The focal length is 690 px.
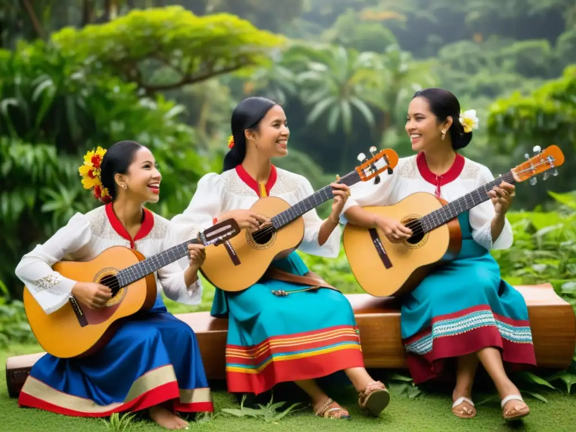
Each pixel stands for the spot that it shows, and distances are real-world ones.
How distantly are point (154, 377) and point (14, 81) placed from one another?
476 cm

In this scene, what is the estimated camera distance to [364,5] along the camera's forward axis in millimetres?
10555

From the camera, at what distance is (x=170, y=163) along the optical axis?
7.65m

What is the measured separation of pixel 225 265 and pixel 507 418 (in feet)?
4.77

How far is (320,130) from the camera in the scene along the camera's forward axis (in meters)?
10.8

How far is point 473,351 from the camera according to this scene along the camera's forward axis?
123 inches

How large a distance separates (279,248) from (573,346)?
1552 mm

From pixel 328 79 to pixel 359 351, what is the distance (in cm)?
811

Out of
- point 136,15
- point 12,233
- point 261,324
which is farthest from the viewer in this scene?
point 136,15

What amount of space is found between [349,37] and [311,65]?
0.74 metres

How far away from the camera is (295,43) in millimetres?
10547

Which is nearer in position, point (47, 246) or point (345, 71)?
point (47, 246)

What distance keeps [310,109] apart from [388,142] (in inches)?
52.5

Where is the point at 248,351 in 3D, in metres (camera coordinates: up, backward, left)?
(-0.65, -3.35, 0.19)

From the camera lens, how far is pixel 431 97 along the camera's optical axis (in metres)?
3.57

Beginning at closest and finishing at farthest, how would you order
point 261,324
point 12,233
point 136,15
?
point 261,324
point 12,233
point 136,15

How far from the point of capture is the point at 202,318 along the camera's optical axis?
386 cm

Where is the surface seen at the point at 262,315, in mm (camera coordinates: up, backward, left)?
(-468, -3256, 117)

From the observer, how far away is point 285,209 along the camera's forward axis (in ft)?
11.1

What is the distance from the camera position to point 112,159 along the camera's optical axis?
134 inches

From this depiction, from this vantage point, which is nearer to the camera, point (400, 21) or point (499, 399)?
point (499, 399)

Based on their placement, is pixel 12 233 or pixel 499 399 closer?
pixel 499 399

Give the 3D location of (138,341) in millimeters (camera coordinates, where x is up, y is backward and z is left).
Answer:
(-572, -3170, 682)
